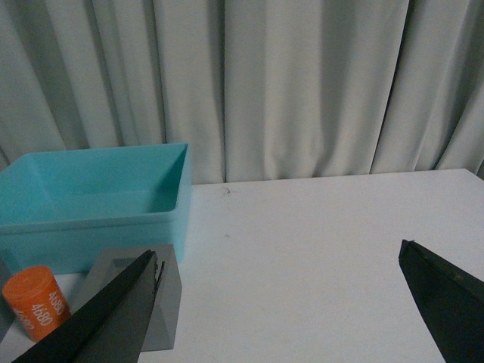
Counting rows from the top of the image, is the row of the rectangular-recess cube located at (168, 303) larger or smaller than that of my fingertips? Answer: The row number is larger for the rectangular-recess cube located at (168, 303).
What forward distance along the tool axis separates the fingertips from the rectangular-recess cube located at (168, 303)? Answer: The approach depth from the fingertips to the rectangular-recess cube located at (168, 303) is about 146mm.
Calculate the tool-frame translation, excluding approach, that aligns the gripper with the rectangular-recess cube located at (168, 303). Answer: To center the rectangular-recess cube located at (168, 303) on the tool axis, the gripper moves 90mm to the left and 210mm down.
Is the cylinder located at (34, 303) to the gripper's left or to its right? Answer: From the hand's current position, the cylinder located at (34, 303) is to the left.
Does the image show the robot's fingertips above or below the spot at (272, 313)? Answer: In the image, the robot's fingertips are above the spot at (272, 313).
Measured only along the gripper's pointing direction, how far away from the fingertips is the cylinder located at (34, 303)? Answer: Counting only the direction the gripper points, the cylinder located at (34, 303) is ahead of the jaw tips by 136mm.
